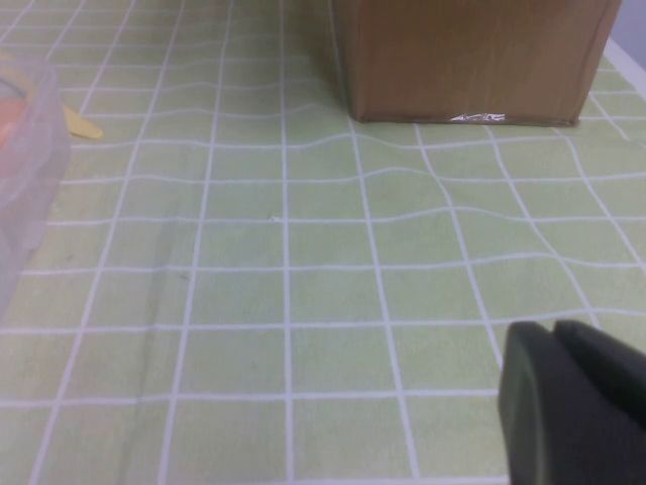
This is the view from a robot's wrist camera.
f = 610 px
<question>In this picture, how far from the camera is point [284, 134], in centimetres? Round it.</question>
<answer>Somewhere near 43 centimetres.</answer>
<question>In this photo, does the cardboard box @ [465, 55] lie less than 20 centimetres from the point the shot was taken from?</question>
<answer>no</answer>
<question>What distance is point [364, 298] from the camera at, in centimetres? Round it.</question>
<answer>Approximately 31 centimetres.</answer>
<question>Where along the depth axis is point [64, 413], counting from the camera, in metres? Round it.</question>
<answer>Close to 0.26 metres.</answer>
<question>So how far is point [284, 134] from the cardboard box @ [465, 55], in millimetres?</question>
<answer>~133 millimetres</answer>
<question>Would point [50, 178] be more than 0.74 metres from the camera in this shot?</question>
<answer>no</answer>
